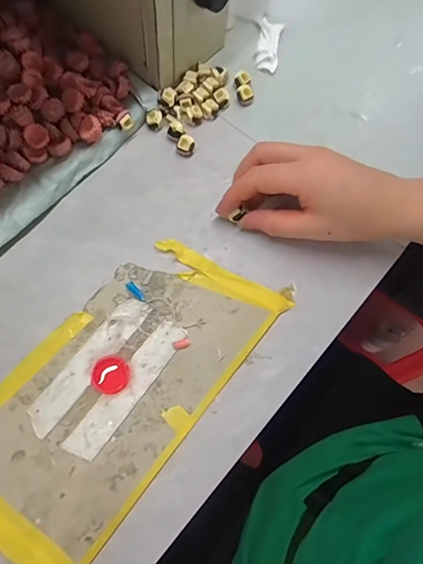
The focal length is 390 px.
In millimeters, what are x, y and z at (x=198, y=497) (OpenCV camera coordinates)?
(-9, 148, 263)

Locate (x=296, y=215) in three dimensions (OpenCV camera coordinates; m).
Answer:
(0.066, -0.052, 0.306)

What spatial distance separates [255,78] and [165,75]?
3.90 inches

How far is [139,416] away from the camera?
27.6cm

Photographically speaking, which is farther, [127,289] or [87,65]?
[87,65]

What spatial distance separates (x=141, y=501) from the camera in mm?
256

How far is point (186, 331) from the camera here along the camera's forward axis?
297mm

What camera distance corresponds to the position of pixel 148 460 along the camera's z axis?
264mm

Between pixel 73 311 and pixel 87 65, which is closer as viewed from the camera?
pixel 73 311

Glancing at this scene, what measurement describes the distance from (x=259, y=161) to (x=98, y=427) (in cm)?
23.6

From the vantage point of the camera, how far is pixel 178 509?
25.9 centimetres

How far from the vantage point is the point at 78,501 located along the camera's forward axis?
252 mm

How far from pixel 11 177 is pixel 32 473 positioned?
22.9 centimetres

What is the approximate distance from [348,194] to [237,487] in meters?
0.402

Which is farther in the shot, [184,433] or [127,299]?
[127,299]

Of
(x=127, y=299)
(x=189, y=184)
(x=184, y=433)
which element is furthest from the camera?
(x=189, y=184)

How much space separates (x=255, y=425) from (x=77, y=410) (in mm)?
130

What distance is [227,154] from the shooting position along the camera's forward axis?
1.202ft

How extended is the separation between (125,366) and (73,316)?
5.8cm

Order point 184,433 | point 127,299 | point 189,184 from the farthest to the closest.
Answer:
1. point 189,184
2. point 127,299
3. point 184,433

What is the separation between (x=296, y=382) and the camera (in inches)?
11.60

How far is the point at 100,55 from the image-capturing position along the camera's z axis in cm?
36.0

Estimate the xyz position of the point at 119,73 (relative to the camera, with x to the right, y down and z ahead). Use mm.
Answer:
(-85, -192, 355)
